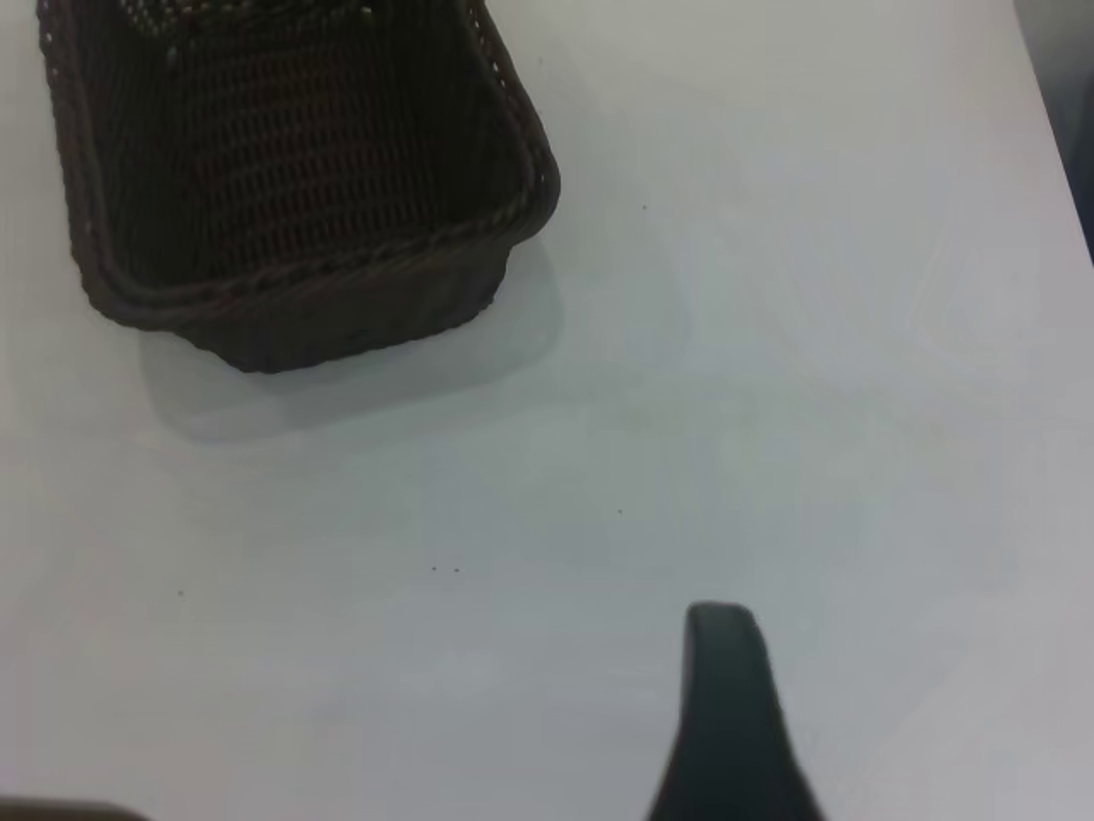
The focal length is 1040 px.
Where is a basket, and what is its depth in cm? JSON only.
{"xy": [310, 189], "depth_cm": 56.3}
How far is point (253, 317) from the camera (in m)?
0.415
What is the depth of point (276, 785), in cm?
41.1
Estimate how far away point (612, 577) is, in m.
0.460
